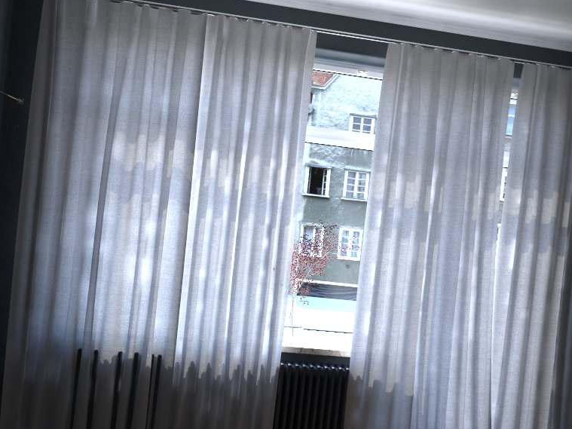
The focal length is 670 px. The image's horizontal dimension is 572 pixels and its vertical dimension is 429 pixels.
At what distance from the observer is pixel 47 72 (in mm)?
3817

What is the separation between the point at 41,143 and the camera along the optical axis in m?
3.82

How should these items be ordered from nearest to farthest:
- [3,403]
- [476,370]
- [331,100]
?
[3,403] < [476,370] < [331,100]

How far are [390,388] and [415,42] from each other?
220cm

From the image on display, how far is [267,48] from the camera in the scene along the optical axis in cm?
403

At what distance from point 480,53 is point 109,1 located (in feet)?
7.43

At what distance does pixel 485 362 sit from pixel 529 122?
155 cm

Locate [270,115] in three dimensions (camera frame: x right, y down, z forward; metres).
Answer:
(-0.09, -0.58, 3.98)

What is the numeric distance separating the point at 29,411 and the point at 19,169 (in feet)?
4.65

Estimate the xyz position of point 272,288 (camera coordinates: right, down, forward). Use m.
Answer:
(-0.08, 0.45, 4.04)

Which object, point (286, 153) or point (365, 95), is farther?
point (365, 95)

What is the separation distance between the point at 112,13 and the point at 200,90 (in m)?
0.67

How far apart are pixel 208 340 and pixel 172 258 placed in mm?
531

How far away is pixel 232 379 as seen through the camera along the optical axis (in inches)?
156

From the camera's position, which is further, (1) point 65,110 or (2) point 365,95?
(2) point 365,95

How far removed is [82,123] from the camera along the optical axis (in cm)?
389

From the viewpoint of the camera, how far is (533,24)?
13.8 ft

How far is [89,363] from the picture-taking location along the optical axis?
3.85m

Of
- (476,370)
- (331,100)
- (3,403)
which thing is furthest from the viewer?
(331,100)

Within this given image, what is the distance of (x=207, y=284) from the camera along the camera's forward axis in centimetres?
392

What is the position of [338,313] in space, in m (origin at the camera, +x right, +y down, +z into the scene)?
(0.36, 0.67, 4.48)

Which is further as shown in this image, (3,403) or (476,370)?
(476,370)

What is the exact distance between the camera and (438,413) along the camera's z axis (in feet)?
13.5
